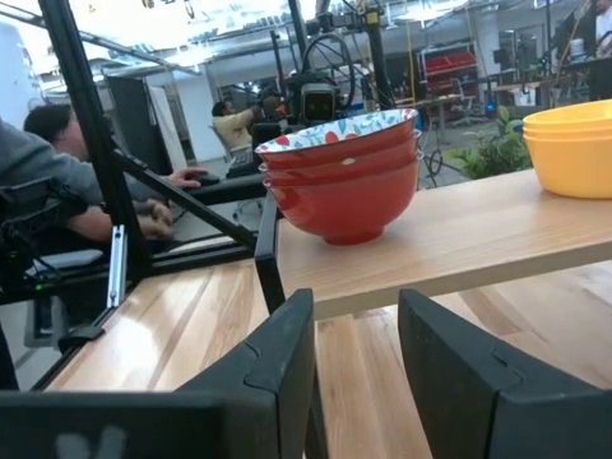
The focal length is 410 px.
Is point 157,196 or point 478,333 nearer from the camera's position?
point 478,333

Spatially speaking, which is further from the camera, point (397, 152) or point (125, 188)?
point (125, 188)

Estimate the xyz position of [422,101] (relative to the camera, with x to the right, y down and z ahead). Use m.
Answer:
(1.161, -1.274, 4.082)

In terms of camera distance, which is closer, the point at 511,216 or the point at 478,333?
the point at 478,333

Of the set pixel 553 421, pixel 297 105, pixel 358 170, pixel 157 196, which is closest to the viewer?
pixel 553 421

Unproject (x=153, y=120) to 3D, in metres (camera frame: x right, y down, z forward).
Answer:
(-1.450, -1.038, 3.968)

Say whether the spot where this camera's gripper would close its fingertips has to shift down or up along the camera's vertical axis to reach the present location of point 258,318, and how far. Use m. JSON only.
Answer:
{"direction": "down", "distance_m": 0.097}

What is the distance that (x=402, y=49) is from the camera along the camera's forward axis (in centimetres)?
399.7

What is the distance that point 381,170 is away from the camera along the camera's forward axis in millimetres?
258

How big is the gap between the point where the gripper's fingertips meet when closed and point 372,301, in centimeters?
13.0

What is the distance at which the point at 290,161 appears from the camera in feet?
0.869

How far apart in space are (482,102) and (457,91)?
0.287 meters

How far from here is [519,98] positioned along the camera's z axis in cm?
403.1

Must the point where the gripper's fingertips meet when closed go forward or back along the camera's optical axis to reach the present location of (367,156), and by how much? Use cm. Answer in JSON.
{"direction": "forward", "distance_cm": 14.4}

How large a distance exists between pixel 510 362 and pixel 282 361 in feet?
0.120

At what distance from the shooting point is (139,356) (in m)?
0.510

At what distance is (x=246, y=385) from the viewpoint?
60 mm

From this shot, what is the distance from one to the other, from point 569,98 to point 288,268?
4.727m

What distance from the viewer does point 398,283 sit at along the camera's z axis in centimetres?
23.3

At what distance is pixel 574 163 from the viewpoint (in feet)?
0.956

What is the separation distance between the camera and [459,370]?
69 millimetres

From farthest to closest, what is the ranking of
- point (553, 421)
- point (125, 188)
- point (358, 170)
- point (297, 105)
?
point (125, 188)
point (297, 105)
point (358, 170)
point (553, 421)

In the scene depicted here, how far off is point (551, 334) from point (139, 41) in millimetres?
4399

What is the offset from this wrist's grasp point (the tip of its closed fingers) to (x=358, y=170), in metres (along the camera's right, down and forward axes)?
(0.019, -0.056, 0.146)

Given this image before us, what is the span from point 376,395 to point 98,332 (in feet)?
1.372

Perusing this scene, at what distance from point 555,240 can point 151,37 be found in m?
4.422

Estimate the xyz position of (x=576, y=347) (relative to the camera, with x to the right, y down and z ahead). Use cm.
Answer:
(24.8, 10.8, 36.8)
